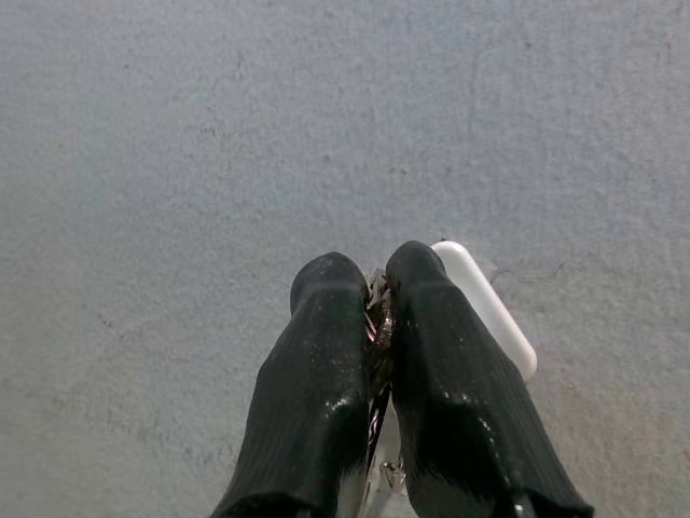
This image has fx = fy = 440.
> How far away from the viewer does the spot at pixel <375, 180> sit? (in metres)
0.120 meters.
> Camera distance of the spot at pixel <119, 447>? (in metres)
0.171 meters.
> What's the distance to the spot at pixel <426, 237> from the camera position? (in metres)
0.114 meters.
> Who's farther from the camera here, the spot at pixel <438, 105> or the spot at pixel <58, 471>?
The spot at pixel <58, 471>.
> Distance to the spot at pixel <178, 353> exceeds distance to the spot at pixel <430, 17> by how much? (in metres)
0.044 meters.
